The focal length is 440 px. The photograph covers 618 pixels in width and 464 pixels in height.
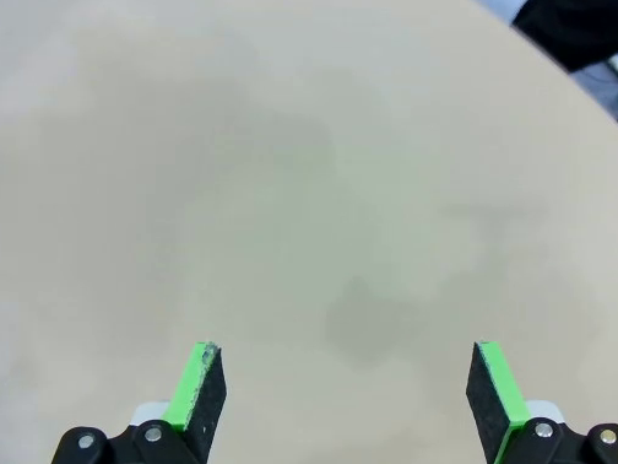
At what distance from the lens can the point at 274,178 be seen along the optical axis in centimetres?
31.9

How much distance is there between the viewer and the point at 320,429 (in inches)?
11.58

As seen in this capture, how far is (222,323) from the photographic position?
303 millimetres

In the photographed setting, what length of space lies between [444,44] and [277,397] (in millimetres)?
312

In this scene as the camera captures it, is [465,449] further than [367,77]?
No

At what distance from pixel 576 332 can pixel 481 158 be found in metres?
0.16

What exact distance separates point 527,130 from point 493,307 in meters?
0.15

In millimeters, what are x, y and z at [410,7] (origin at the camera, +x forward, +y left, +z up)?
(349, -87, 197)

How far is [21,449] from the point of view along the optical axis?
27.8 centimetres

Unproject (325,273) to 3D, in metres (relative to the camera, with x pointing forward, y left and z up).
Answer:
(0.311, -0.011, -0.029)

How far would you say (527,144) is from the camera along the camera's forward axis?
1.100 feet

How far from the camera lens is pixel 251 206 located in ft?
1.03

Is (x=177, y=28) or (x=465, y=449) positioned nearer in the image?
(x=465, y=449)

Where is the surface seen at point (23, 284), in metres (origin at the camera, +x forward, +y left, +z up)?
(0.299, 0.225, -0.040)

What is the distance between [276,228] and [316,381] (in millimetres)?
111

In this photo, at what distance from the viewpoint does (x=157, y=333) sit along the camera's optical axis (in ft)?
0.98

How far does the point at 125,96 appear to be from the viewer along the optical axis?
1.061 feet

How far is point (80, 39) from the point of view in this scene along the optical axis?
33.0cm

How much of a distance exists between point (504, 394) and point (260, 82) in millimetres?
289

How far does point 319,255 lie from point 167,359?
13.2 cm
